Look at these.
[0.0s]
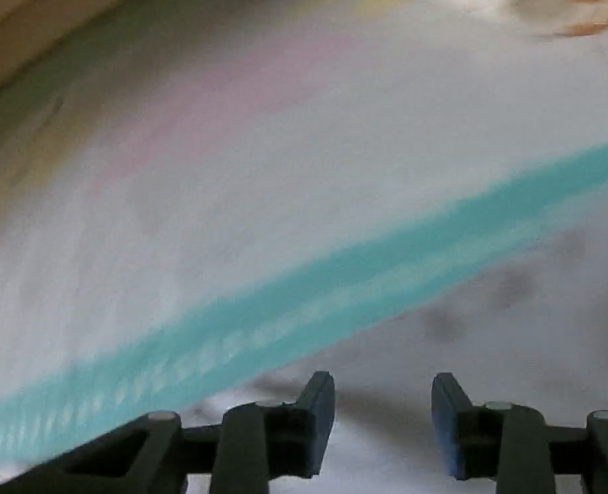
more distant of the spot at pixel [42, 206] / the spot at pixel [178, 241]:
the spot at pixel [42, 206]
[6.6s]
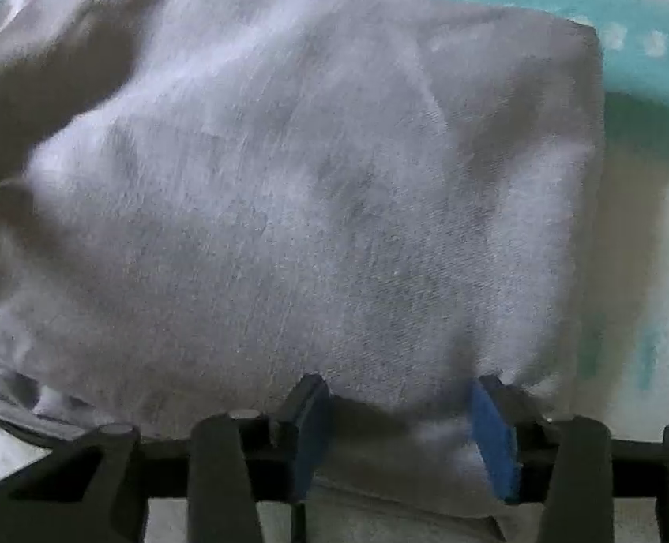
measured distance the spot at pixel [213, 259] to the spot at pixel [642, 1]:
11.5 inches
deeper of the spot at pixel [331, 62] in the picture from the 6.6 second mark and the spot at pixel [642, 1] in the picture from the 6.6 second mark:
the spot at pixel [642, 1] in the picture from the 6.6 second mark
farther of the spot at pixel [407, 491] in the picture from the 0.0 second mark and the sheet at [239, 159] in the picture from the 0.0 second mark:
the sheet at [239, 159] in the picture from the 0.0 second mark
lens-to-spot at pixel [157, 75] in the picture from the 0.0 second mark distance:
31.1 inches
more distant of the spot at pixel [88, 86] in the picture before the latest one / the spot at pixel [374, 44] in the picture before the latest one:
the spot at pixel [88, 86] in the picture before the latest one
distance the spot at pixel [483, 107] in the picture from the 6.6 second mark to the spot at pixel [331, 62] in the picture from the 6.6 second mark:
2.4 inches
